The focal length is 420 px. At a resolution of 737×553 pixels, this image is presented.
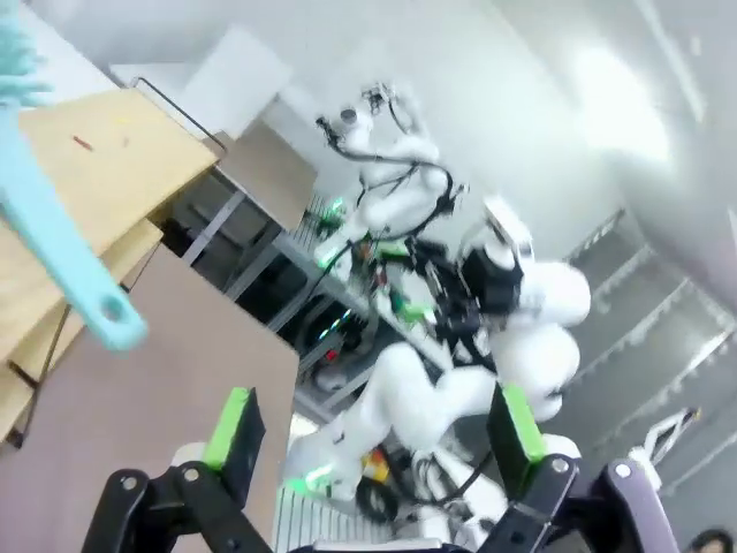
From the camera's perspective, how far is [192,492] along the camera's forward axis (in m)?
0.09

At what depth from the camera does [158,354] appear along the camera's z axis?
70.1 cm

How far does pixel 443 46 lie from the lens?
2.80 metres

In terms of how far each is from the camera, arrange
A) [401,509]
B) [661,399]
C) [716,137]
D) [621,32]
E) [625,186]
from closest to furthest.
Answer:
[401,509]
[716,137]
[621,32]
[661,399]
[625,186]

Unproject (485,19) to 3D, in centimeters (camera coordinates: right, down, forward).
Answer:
(87.6, -202.2, 266.9)

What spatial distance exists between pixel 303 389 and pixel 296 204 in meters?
1.09

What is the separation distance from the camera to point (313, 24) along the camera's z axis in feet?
8.80

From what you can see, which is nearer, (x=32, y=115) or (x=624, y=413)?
(x=32, y=115)

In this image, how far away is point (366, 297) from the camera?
2.13 m

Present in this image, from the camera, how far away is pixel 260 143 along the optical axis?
2.24 metres

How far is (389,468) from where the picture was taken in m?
1.13

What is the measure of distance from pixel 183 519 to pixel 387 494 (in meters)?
1.19

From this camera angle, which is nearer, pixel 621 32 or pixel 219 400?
pixel 219 400

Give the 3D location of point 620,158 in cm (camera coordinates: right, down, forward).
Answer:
(203.4, -102.2, 288.7)

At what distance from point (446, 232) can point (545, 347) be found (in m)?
3.05

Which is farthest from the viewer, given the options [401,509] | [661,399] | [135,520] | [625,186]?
[625,186]

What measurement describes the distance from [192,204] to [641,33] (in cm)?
304.5

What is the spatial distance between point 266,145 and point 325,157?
68.1cm

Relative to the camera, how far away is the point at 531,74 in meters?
2.88

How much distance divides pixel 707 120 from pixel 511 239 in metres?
2.08

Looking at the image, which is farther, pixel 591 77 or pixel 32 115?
pixel 591 77

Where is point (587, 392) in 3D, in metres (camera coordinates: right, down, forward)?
(1.634, 0.816, 2.788)

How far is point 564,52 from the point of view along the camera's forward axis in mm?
2469
